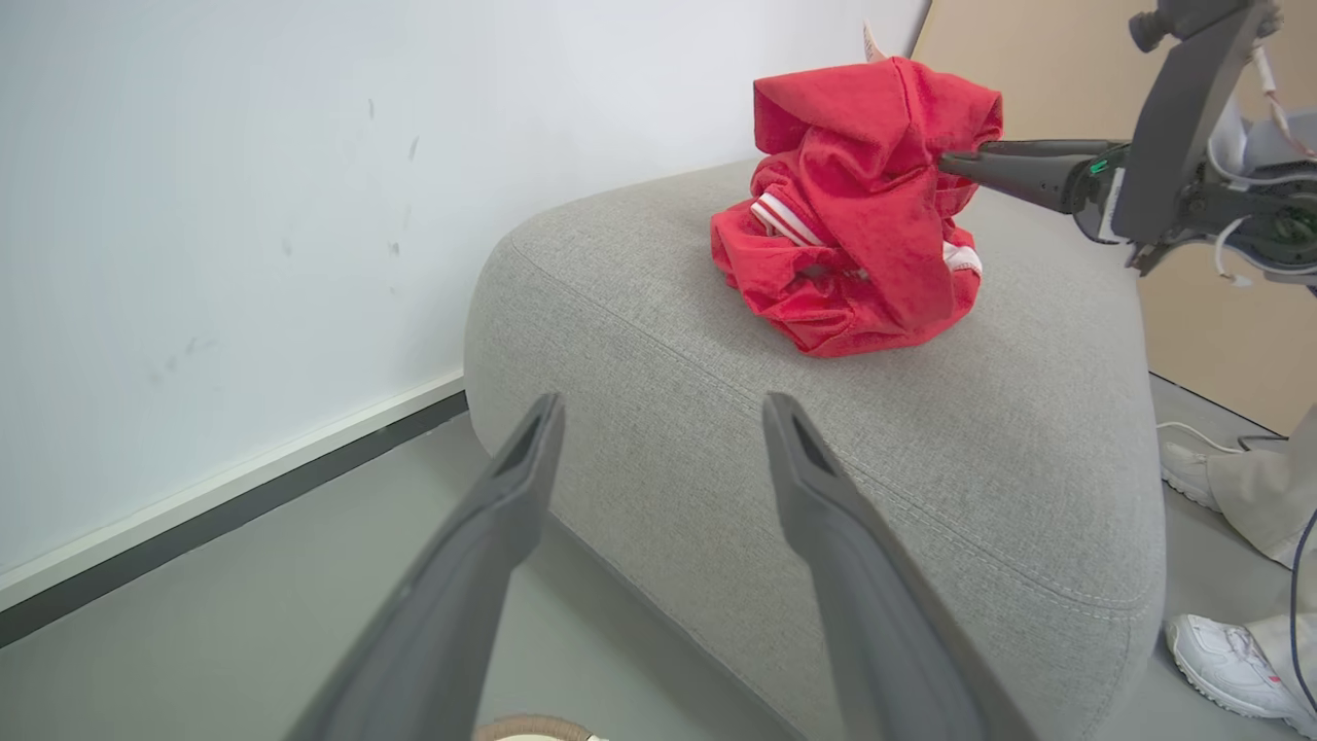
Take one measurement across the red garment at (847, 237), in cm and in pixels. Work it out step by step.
Actual span ≈ 18.6 cm
Endpoints: (831, 356), (872, 63)
Span in pixels = √((872 − 831)² + (356 − 63)²) = 296 px
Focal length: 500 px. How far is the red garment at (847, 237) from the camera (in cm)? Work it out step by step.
Distance = focal length × actual span ÷ span in pixels = 500 × 18.6 ÷ 296 = 31.4 cm
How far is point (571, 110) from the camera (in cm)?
54.9
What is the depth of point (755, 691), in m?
0.379
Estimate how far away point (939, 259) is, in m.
0.284
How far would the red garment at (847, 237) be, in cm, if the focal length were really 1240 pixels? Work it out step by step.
Distance = focal length × actual span ÷ span in pixels = 1240 × 18.6 ÷ 296 = 77.9 cm
